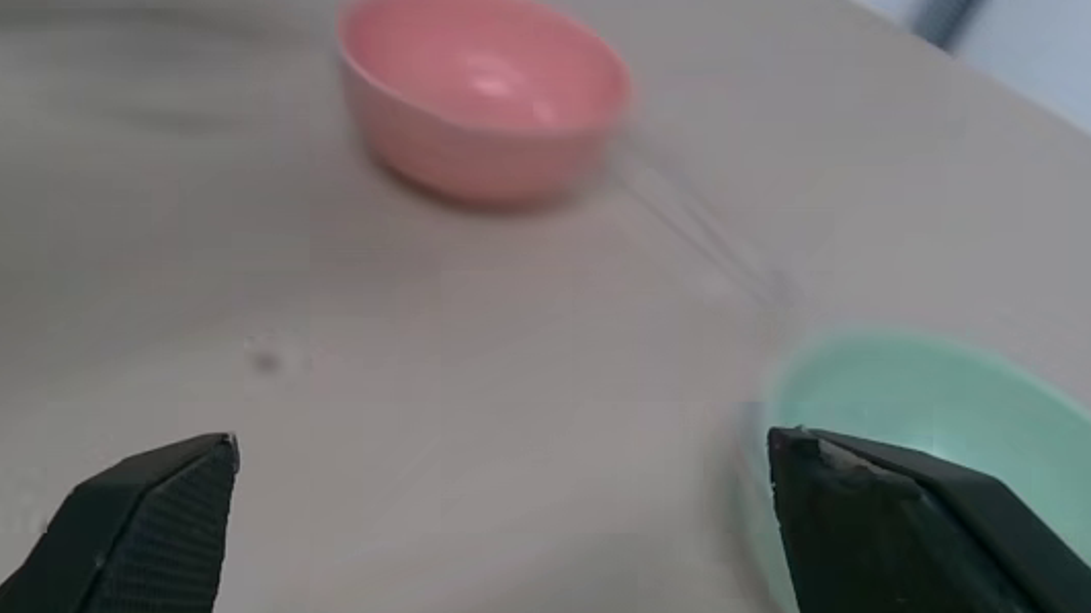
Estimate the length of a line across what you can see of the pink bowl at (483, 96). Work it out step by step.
Physical span ≈ 12.3 cm
Edges: (339, 34), (602, 147)
Span in pixels = √((602 − 339)² + (147 − 34)²) = 286 px
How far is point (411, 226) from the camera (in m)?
0.339
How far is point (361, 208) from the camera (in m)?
0.341
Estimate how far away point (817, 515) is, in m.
0.089
